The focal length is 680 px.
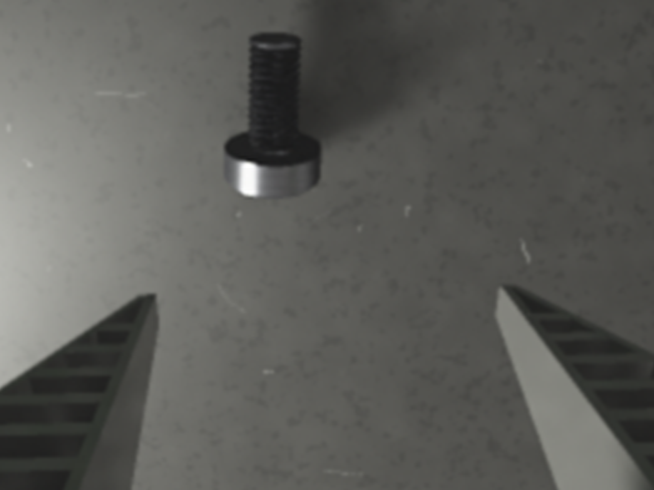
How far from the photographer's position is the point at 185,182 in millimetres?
287

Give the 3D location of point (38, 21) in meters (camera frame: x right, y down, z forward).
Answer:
(-0.112, -0.087, 0.248)

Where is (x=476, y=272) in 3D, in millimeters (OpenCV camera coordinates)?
(66, 10, 317)

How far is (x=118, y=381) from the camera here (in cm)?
12.0

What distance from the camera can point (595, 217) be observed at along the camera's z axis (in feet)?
1.000

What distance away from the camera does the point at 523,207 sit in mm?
301

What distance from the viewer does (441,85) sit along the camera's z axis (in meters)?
0.270

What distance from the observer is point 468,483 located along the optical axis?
0.385 m

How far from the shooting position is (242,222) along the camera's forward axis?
298 millimetres

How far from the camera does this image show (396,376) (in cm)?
34.6
